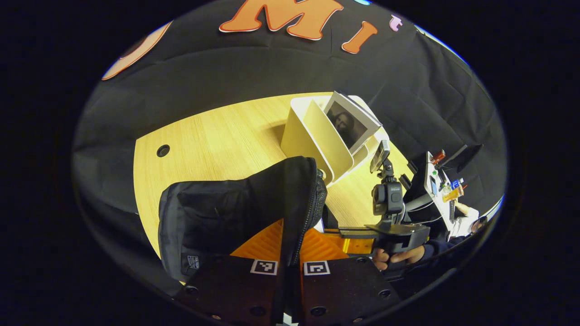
Judging from the image, how far is the surface at [342, 214] from the surface at [350, 212]? Answer in millimetres. Just the number.
=> 31
Judging from the image, how far is the surface at [332, 70] from the surface at [211, 222]? Answer in millimetres. Just the number.
=> 858
Judging from the image, how far is the surface at [311, 142] from the surface at [203, 170]? Answer in millimetres. Just the number.
=> 322
Which is the more distant of the surface at [332, 70] and the surface at [350, 212]?
=> surface at [332, 70]
What's the camera's distance to the surface at [211, 222]? Answer in millimetres. Just the number.
=> 275
